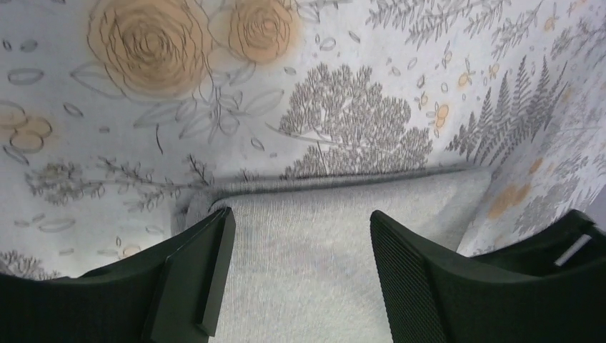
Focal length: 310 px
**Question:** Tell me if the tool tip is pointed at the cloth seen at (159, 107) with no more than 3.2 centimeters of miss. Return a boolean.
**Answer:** false

